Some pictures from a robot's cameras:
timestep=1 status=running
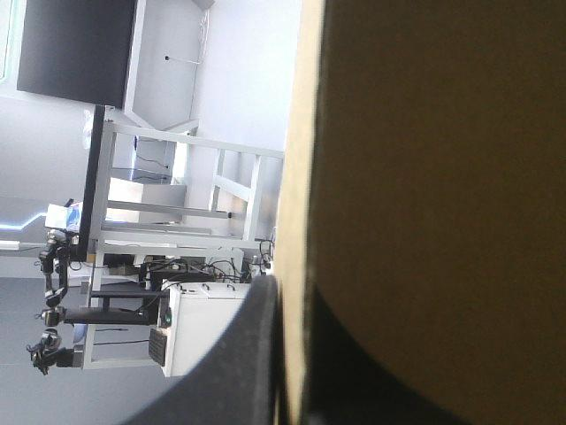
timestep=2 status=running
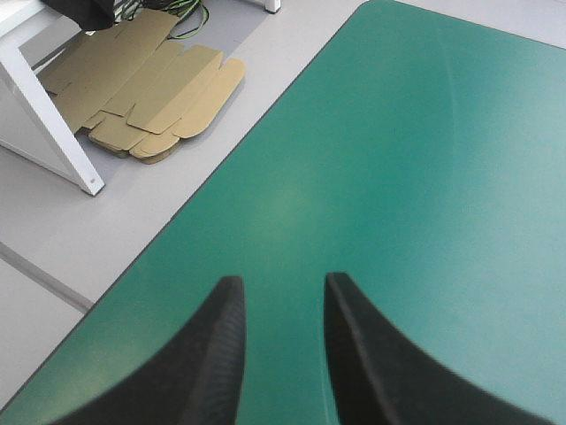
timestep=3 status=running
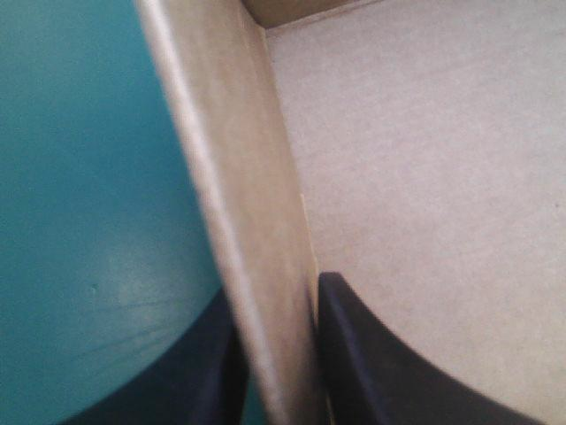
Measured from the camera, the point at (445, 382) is 0.07 metres away.
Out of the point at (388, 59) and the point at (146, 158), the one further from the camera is the point at (146, 158).
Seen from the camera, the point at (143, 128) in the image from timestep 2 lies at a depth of 1.27 metres.
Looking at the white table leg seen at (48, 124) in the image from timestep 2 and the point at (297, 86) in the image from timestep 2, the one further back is the white table leg seen at (48, 124) in the image from timestep 2.
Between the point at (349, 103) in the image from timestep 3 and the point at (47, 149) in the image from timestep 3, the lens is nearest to the point at (349, 103) in the image from timestep 3.
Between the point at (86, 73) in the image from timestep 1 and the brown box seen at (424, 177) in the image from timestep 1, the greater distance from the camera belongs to the point at (86, 73) in the image from timestep 1.
